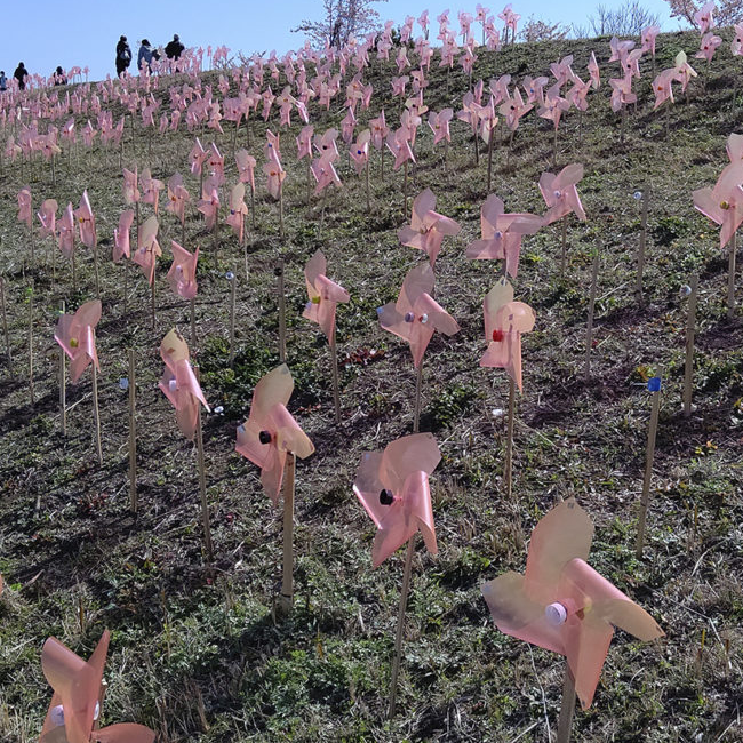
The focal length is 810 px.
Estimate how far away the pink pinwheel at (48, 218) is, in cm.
726.6
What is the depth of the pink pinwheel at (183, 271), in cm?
539.1
